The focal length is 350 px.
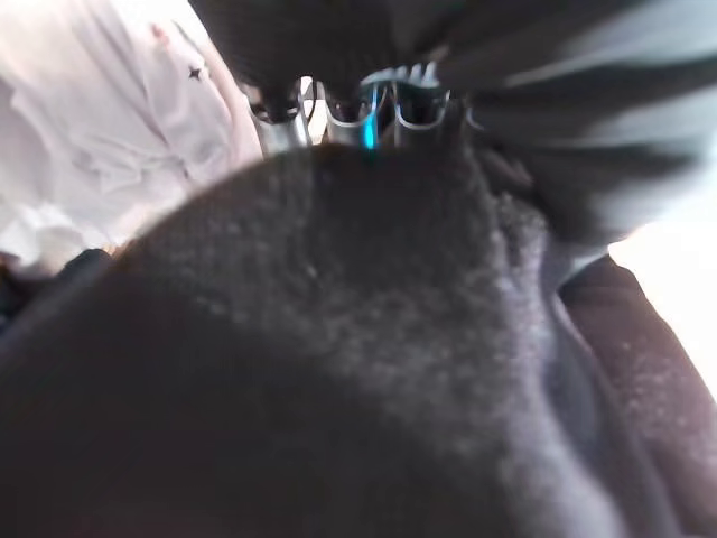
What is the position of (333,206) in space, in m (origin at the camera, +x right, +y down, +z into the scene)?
(-0.007, -0.018, 0.079)

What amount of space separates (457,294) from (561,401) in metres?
0.029

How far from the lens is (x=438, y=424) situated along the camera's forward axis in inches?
2.39

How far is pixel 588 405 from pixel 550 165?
0.050m

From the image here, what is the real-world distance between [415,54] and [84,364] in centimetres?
8.0

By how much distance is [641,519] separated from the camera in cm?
7.0

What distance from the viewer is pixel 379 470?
0.184 ft

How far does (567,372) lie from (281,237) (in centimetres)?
6.6

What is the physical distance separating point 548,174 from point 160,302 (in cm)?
8.2

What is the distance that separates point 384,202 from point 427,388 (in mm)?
42

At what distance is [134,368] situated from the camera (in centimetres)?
6.2

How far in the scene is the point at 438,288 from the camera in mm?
72

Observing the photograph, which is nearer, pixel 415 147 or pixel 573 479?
pixel 573 479

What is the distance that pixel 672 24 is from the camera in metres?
0.047

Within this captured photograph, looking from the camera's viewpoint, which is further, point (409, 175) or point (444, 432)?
point (409, 175)

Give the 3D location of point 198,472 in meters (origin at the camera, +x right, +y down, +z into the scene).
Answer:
(-0.026, 0.028, 0.054)

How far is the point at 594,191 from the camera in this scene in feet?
0.233

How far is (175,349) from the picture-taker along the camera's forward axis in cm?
6.4

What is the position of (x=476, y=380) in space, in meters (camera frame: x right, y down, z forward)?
(0.020, 0.017, 0.065)

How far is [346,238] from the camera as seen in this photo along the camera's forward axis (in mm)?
75
